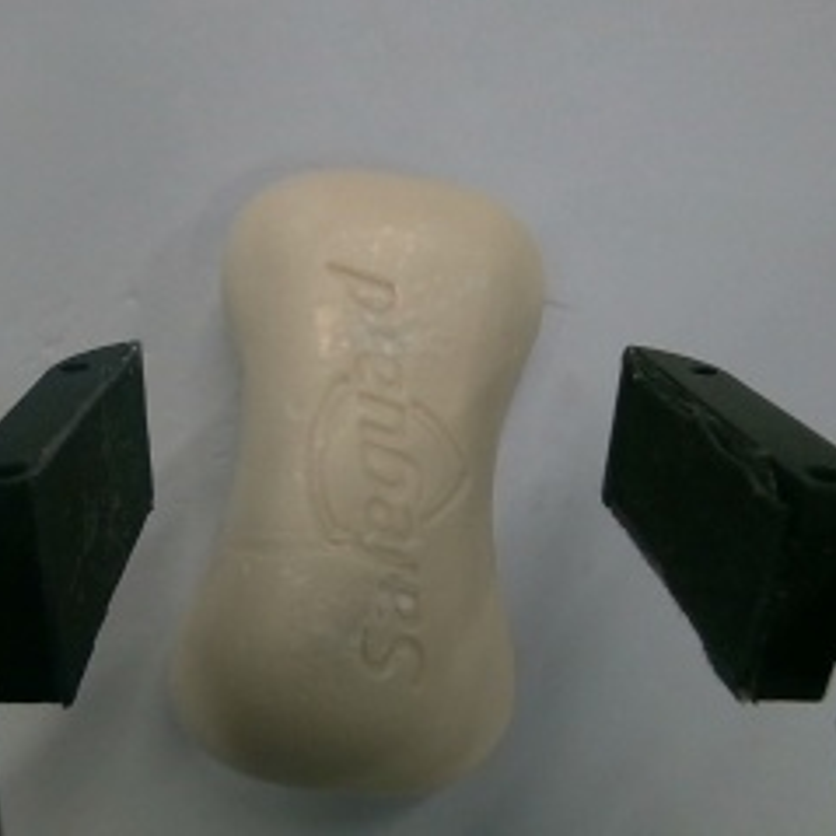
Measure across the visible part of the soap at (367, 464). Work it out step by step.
Actual size ≈ 9.1 cm
Edges: (331, 789), (399, 177)
Apparent size = √((399 − 331)² + (789 − 177)²) = 616 px
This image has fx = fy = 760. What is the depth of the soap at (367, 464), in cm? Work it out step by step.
Depth = focal length × actual size / apparent size = 760 × 9.1 / 616 = 11.2 cm
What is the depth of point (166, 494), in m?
0.134
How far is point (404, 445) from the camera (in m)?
0.107
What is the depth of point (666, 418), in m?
0.093
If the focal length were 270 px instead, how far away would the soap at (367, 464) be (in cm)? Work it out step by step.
Depth = focal length × actual size / apparent size = 270 × 9.1 / 616 = 4.0 cm
